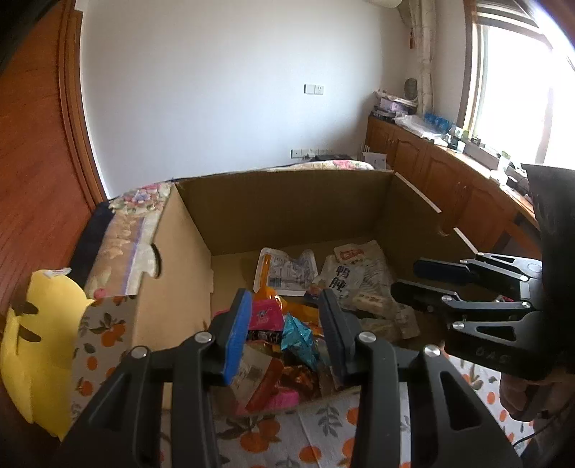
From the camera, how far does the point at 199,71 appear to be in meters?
1.191

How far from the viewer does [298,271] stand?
0.279 m

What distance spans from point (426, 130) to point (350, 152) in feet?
2.775

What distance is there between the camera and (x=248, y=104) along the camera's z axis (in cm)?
148.8

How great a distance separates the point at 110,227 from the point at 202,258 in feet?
2.251

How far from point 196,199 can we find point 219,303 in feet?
0.424

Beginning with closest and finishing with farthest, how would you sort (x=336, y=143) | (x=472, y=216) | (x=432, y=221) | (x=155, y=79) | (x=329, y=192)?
(x=432, y=221), (x=329, y=192), (x=472, y=216), (x=155, y=79), (x=336, y=143)

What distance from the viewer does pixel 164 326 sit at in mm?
135

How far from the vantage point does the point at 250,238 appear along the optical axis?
1.005ft

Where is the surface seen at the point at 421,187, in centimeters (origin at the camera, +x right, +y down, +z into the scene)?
(101.3, -38.7, 139.9)

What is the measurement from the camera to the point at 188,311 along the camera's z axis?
0.185 m

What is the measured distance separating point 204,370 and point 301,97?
6.303 ft

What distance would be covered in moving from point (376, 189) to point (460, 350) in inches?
10.08

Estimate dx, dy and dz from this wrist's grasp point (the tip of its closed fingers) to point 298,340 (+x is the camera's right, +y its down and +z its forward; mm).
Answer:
(10, 51, 42)

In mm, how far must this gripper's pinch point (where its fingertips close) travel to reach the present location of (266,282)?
144

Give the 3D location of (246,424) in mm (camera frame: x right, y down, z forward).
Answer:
(-37, 175, 150)

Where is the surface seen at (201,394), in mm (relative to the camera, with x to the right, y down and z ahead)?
(-24, 45, 48)

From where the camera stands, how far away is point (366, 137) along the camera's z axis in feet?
6.270

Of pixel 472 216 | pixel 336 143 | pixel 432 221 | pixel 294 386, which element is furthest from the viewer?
pixel 336 143

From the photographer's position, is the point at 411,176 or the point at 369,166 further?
the point at 411,176

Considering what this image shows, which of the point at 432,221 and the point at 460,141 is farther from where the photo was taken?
the point at 460,141

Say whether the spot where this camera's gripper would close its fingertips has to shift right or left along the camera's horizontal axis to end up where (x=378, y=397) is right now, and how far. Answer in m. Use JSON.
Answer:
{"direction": "right", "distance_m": 0.026}

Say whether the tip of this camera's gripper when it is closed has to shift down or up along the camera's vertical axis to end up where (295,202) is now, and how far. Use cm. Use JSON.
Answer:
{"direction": "up", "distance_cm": 8.1}

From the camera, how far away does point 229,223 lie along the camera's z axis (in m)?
0.280

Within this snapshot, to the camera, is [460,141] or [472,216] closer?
[472,216]

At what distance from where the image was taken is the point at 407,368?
6.0 cm

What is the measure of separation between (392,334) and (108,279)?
0.680 metres
